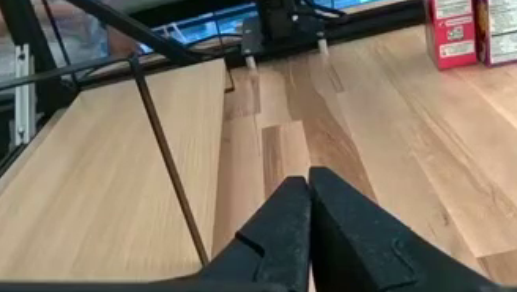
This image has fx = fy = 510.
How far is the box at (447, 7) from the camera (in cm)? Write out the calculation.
Actual size ≈ 4.8 cm
Edges: (426, 10), (471, 5)
Size in the image = √((471 - 426)² + (10 - 5)²) = 45 px
Distance = focal length · actual size / size in the image = 510 · 4.8 / 45 = 54.4 cm
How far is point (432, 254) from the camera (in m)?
0.07
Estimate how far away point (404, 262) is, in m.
0.06
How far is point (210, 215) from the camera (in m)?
0.40
